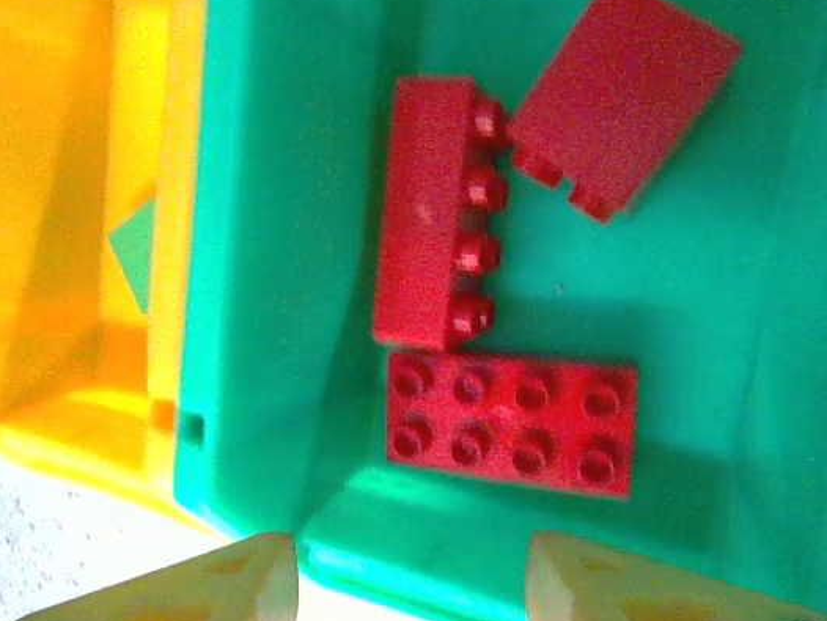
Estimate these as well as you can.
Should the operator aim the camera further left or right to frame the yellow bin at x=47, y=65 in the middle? Left
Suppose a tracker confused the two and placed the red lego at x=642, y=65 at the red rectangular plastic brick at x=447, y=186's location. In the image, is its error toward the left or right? Left
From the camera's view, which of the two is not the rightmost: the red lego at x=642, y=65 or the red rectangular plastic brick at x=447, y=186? The red rectangular plastic brick
